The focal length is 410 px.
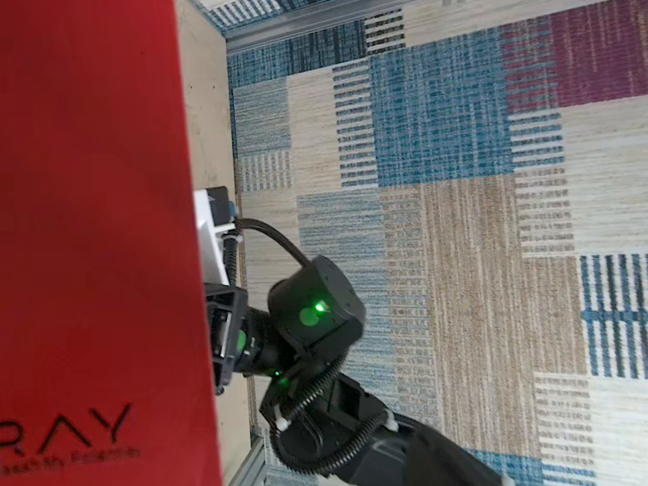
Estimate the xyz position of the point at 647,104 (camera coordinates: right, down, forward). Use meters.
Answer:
(0.422, -0.181, 0.696)

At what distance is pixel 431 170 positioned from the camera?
74.7 cm

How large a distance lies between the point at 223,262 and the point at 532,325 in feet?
1.836

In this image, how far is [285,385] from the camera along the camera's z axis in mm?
379

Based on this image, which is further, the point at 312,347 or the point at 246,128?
the point at 246,128

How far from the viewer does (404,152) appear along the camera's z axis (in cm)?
75.3

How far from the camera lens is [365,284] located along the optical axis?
774 millimetres

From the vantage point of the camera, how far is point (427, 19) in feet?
2.409

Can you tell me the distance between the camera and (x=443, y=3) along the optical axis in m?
0.697

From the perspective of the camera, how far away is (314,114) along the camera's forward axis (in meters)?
0.774

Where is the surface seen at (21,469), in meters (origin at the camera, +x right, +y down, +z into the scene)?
(-0.071, 0.051, 0.086)

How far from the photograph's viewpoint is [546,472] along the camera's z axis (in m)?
0.745

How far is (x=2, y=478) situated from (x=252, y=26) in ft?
2.633

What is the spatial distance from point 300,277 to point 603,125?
55.8 centimetres

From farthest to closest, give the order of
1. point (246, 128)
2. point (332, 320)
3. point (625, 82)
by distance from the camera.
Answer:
point (246, 128) > point (625, 82) > point (332, 320)

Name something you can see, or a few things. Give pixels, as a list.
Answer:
- RAY logo (64, 425)

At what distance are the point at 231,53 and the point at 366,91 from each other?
271mm

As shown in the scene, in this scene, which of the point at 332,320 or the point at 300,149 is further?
the point at 300,149
